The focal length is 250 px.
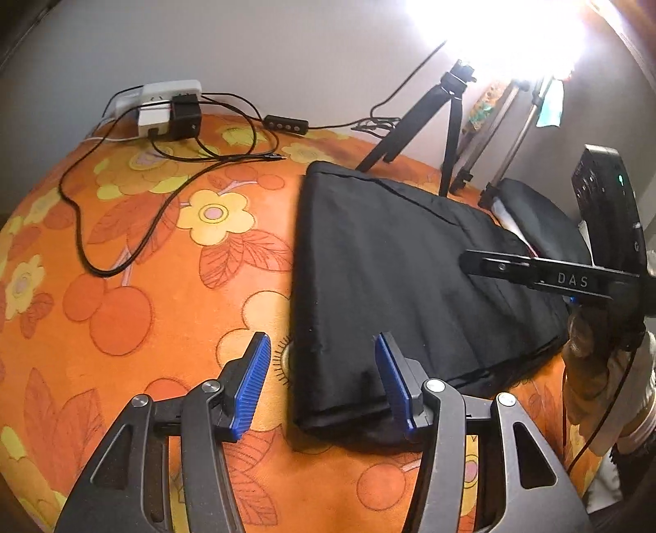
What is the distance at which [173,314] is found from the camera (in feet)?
0.466

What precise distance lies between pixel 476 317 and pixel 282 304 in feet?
0.479

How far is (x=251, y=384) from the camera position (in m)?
0.084

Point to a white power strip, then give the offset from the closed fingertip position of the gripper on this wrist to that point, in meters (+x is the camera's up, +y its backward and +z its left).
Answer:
(164, 96), offset (0.269, -0.099, 0.216)

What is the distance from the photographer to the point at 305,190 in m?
0.229

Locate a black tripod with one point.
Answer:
(416, 117)

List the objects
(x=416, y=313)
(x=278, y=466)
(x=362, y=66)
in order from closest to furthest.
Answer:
1. (x=278, y=466)
2. (x=416, y=313)
3. (x=362, y=66)

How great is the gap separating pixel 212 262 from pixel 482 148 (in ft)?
1.298

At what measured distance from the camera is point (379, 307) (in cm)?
15.5

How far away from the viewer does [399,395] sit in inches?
3.00

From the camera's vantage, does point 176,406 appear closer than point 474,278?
Yes

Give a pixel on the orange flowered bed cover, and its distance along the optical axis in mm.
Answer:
[156,287], 150 mm

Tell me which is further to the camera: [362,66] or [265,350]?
[362,66]

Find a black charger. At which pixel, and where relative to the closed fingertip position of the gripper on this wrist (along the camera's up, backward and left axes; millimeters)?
(185, 117), offset (222, -104, 170)

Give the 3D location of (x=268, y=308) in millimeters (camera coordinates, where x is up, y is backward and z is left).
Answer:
(-26, -159, 36)

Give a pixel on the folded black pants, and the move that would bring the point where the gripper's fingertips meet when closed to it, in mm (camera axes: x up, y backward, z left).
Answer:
(394, 279), offset (27, -44, -51)

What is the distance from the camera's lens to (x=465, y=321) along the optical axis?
163mm

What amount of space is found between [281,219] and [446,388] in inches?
7.31

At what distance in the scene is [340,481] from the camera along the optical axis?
98 mm

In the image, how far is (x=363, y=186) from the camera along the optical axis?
243mm

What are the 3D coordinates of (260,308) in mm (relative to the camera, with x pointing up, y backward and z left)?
(-26, -158, 41)

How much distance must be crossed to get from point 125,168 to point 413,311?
341 millimetres
